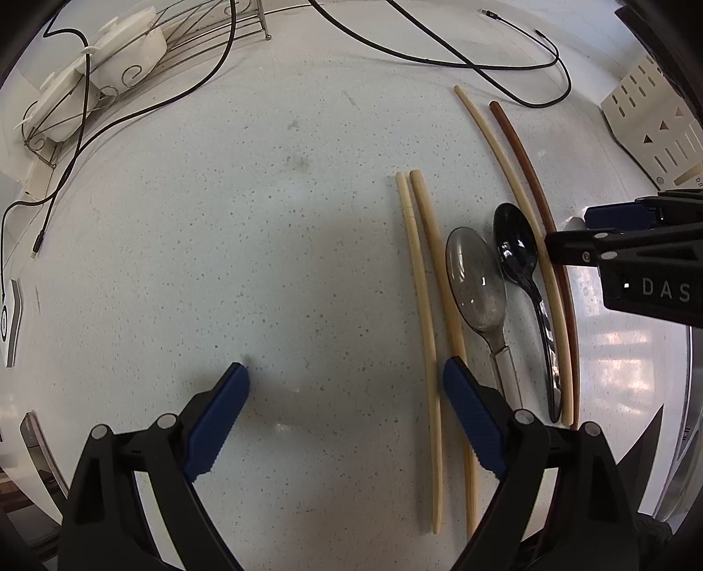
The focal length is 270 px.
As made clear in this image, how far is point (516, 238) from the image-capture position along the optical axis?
0.116 metres

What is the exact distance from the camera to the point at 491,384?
0.382 ft

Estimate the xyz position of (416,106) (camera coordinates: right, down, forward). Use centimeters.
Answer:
(4.6, -12.5, 14.3)

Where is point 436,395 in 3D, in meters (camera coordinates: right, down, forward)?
(0.042, 0.047, 0.116)

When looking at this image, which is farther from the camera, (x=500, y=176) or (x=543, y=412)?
(x=500, y=176)

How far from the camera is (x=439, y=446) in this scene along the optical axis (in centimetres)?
11.2

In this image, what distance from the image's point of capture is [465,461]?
110mm

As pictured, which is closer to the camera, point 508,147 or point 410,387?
point 410,387

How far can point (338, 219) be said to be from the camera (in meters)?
0.130

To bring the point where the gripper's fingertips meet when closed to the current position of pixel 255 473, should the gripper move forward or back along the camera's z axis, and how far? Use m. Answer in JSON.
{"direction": "back", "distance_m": 0.021}

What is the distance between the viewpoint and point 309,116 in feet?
0.464

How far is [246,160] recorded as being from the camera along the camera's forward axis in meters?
0.136

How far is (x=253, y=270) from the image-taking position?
126mm

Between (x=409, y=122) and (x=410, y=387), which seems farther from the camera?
(x=409, y=122)

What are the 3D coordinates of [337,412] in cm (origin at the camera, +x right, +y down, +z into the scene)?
(-0.5, 5.4, 11.6)

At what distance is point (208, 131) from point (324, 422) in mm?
190

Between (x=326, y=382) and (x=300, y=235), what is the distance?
0.232ft

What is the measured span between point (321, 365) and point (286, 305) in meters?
0.032

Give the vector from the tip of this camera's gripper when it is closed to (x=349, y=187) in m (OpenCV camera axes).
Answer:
(0.001, -0.090, 0.002)

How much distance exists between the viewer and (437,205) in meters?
0.131

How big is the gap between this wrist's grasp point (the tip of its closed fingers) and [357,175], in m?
0.098

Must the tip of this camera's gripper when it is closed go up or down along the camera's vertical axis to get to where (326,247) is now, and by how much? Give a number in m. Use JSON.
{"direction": "up", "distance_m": 0.058}

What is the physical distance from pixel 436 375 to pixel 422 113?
0.516 ft

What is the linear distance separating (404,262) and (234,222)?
9.0cm
